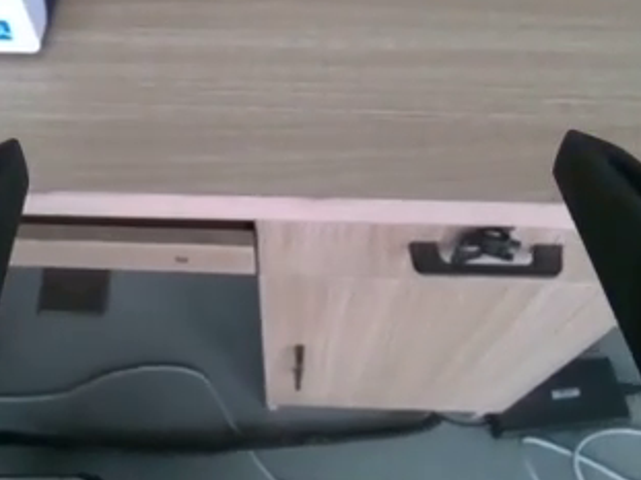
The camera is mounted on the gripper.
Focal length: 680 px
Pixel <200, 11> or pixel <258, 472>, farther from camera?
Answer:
Pixel <258, 472>
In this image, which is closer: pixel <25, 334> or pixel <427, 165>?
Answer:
Pixel <427, 165>
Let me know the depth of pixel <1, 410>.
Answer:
98 cm
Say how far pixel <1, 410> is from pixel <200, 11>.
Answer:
79 cm
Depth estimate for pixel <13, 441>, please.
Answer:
97 cm
